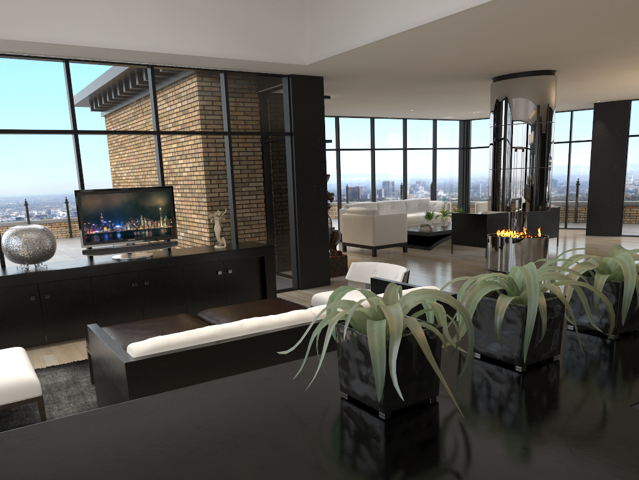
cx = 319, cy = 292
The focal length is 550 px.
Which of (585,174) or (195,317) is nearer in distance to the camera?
(195,317)

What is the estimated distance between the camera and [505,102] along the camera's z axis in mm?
7533

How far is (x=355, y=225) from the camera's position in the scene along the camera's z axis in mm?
10386

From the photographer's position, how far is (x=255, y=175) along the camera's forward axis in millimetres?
6892

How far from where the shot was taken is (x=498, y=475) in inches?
31.5

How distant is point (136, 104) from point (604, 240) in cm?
932

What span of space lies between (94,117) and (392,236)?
5.83 meters

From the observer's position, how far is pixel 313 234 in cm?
738

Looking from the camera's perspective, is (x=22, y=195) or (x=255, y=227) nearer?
(x=22, y=195)

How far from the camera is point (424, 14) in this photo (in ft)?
15.5

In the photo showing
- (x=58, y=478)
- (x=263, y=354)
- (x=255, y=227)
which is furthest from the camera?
(x=255, y=227)

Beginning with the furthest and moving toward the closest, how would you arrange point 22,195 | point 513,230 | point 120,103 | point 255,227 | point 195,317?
point 513,230 → point 255,227 → point 120,103 → point 22,195 → point 195,317

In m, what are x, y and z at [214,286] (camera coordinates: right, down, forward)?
(-1.15, -0.07, 6.07)

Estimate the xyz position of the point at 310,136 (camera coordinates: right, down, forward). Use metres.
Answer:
(-0.12, -2.02, 7.12)

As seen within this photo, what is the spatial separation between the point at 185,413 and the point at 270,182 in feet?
20.3

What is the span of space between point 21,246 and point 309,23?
3834mm

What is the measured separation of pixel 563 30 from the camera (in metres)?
5.15

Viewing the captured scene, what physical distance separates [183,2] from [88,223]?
238 centimetres

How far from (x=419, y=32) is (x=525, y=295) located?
4.49m

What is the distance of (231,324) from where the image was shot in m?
2.73

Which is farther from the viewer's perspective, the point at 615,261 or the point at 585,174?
the point at 585,174

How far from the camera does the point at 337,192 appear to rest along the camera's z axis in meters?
12.4

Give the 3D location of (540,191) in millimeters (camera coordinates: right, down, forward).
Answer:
(3026, -1388, 7557)
